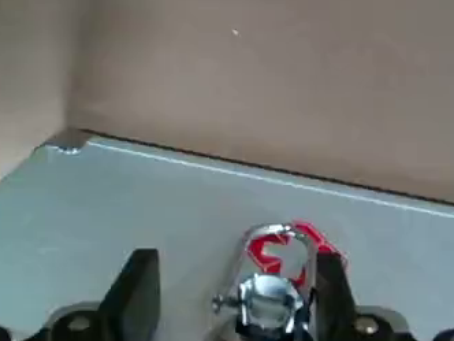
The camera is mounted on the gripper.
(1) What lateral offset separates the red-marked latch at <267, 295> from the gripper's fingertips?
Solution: Right: 0.9 centimetres.
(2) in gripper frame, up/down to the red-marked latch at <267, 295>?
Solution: Down: 0.5 centimetres.
